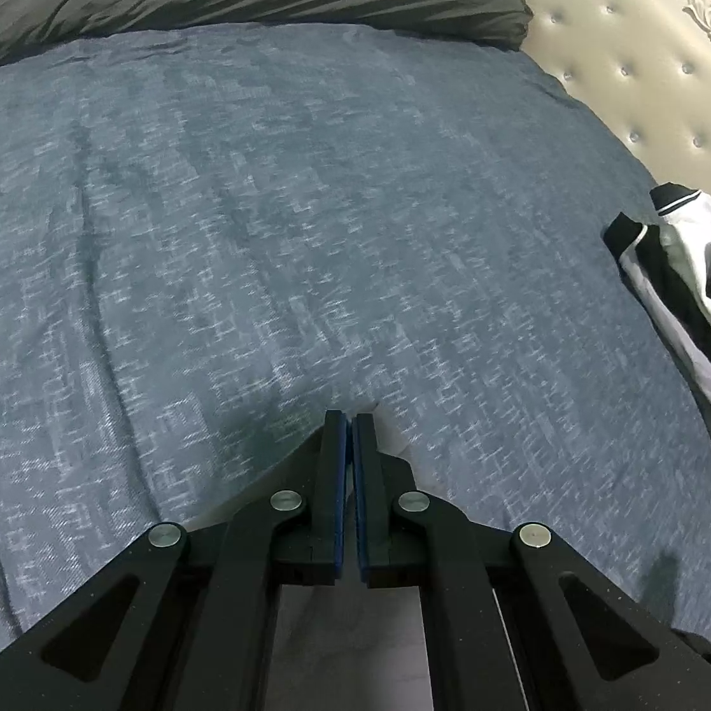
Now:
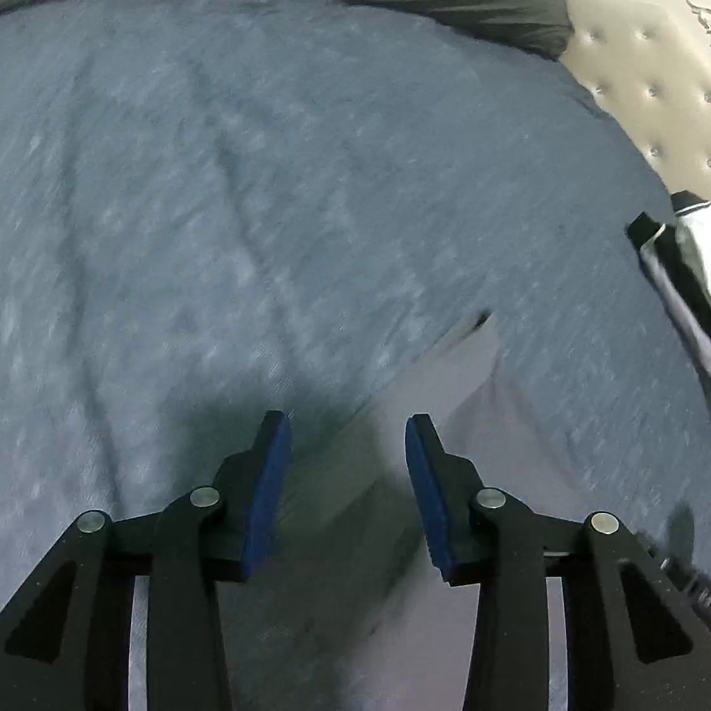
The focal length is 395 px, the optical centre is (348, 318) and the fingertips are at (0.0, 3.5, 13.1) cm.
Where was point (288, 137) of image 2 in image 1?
[165, 203]
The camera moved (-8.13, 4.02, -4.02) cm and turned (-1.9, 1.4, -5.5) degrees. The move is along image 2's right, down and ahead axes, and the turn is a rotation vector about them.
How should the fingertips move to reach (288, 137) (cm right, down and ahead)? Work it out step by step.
In image 1: (165, 203)
Lens distortion: too large to triangulate
Depth by eye ≈ 28.3 cm
Right of the camera ≈ -4.7 cm
Down from the camera ≈ -14.2 cm
From the fingertips = (right, down, depth) − fingertips = (-4.7, -14.2, 28.3) − (0.0, 3.5, 13.1) = (-4.7, -17.7, 15.2) cm
Between the fingers? no
